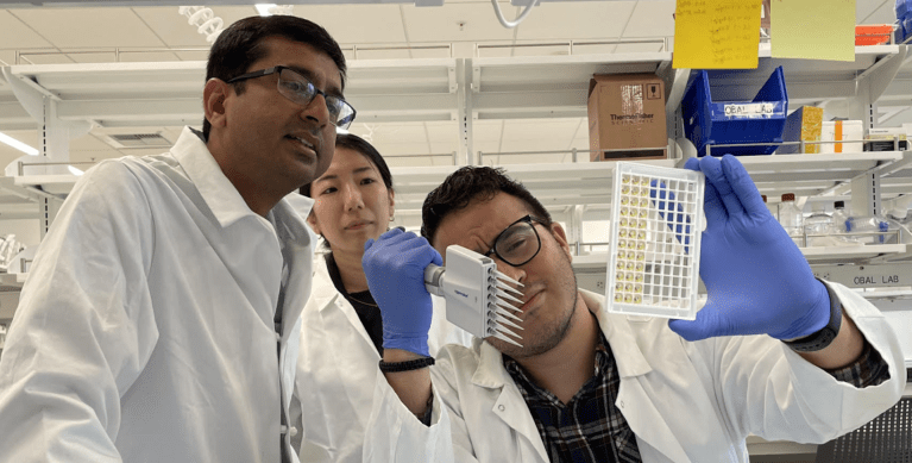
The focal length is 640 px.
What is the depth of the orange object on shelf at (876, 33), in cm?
292.5
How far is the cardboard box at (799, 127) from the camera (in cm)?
274.8
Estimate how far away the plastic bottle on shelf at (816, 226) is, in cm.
288.9
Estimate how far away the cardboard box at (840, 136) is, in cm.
278.3
